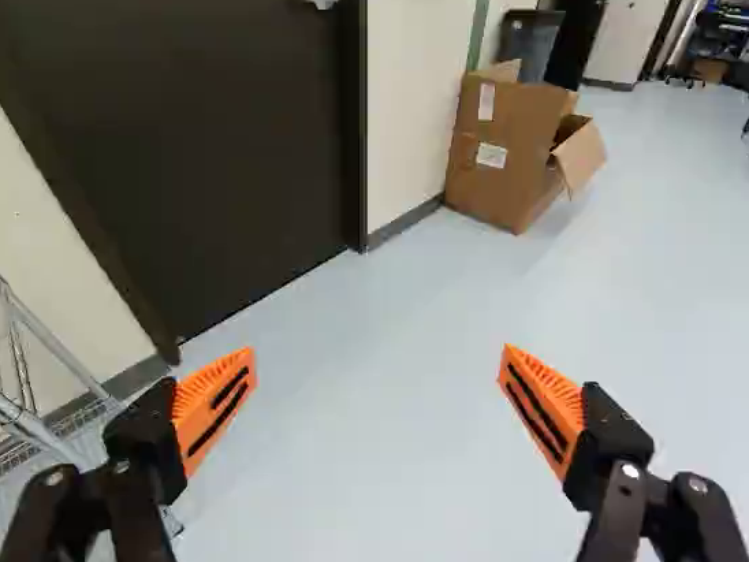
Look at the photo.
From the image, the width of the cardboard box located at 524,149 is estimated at 72.9 cm.
